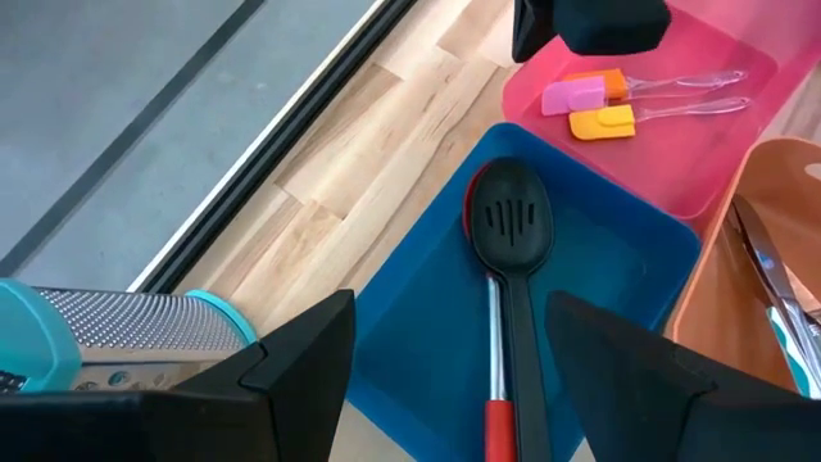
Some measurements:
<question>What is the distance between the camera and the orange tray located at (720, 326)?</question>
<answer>I'd say 34.3 cm.</answer>
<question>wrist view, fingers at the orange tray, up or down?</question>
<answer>It has to go down to point at the orange tray.</answer>
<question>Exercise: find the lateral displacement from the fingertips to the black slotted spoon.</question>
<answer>About 7.3 cm right, I think.</answer>
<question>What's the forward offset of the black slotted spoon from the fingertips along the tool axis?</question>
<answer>It's 24.6 cm.</answer>
